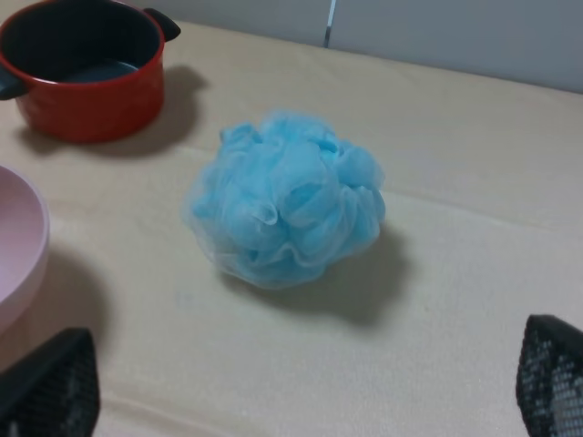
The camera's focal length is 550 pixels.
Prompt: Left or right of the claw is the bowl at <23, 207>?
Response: left

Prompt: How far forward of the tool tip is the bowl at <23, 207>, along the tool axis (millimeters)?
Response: 282 millimeters

